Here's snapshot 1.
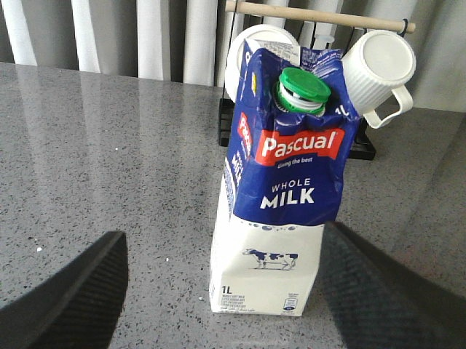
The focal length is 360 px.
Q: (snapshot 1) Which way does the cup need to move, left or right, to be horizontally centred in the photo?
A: left
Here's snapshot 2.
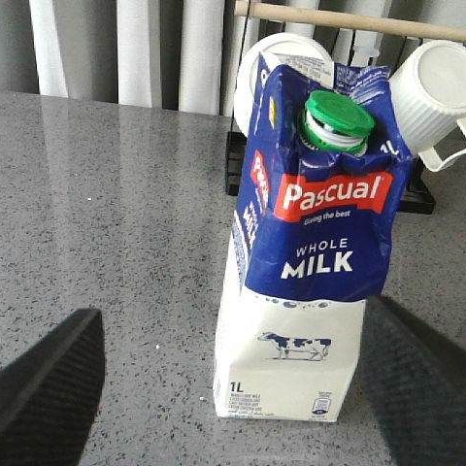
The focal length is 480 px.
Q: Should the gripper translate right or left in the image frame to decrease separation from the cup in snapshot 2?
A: right
